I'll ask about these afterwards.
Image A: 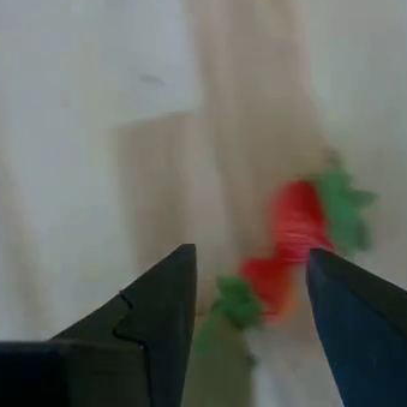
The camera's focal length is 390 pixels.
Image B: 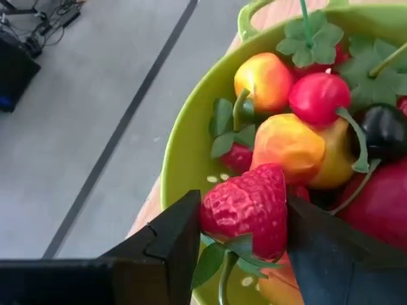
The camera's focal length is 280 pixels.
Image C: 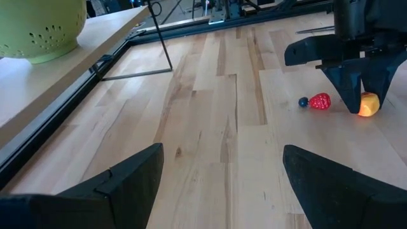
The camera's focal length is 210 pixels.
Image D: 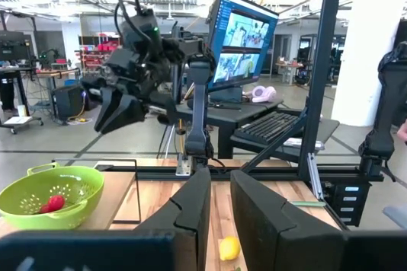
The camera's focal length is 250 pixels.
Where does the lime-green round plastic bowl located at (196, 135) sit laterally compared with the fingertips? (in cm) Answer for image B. left by 2.0 cm
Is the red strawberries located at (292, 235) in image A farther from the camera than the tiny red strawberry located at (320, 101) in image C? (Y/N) N
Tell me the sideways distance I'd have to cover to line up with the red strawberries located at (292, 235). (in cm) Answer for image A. right by 1.8 cm
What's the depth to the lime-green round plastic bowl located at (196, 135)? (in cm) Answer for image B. 14.1 cm
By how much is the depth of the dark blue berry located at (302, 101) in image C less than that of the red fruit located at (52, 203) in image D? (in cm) 15.0 cm
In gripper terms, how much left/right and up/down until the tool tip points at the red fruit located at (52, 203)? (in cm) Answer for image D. left by 27.7 cm, down by 21.1 cm
